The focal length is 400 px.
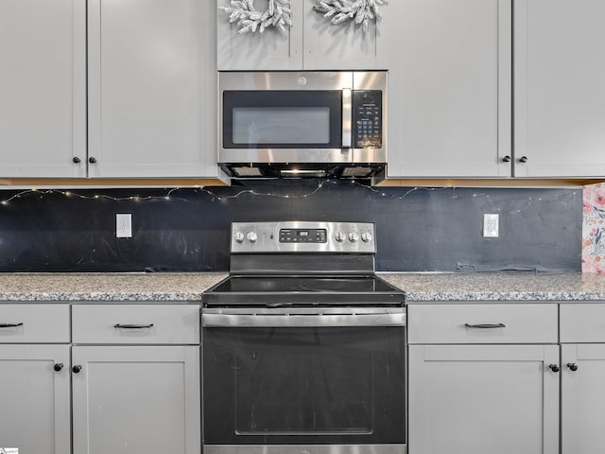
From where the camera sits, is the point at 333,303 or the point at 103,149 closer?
the point at 333,303

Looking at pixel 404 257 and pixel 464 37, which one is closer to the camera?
pixel 464 37

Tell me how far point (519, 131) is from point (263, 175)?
46.6 inches

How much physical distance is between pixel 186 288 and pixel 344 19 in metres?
1.29

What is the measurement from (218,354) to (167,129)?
0.97 meters

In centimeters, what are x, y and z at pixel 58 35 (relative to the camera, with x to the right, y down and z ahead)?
(-106, -83, 173)

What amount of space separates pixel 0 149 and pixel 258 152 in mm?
1130

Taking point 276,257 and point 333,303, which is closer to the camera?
point 333,303

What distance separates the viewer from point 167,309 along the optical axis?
4.82ft

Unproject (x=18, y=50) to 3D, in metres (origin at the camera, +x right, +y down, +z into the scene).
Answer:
(-1.23, -0.76, 1.73)

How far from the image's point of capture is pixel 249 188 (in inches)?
81.4

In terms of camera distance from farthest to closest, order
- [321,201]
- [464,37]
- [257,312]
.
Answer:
[321,201]
[464,37]
[257,312]

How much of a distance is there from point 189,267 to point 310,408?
99 cm

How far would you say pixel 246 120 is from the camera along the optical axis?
171cm

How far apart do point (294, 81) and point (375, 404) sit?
1324 mm

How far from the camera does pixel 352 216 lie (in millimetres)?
2059

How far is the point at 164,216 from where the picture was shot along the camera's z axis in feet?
6.80

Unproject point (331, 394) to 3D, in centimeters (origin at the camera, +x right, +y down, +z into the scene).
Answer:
(10, 61, 145)

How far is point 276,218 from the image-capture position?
80.9 inches

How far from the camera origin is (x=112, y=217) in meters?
2.08

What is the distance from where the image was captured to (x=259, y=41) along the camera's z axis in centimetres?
171

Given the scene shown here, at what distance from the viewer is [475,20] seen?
5.61ft

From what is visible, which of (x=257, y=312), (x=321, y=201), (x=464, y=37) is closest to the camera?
(x=257, y=312)
